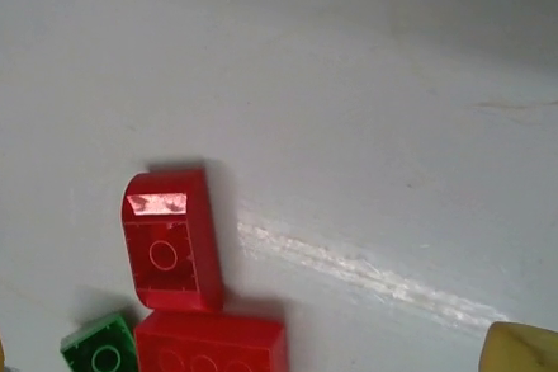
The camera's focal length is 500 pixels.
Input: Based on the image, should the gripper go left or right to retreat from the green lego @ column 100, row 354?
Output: Right.
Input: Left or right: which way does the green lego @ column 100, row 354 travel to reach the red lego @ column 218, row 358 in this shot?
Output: Right.
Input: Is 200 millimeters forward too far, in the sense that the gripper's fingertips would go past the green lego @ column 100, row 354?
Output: Yes.
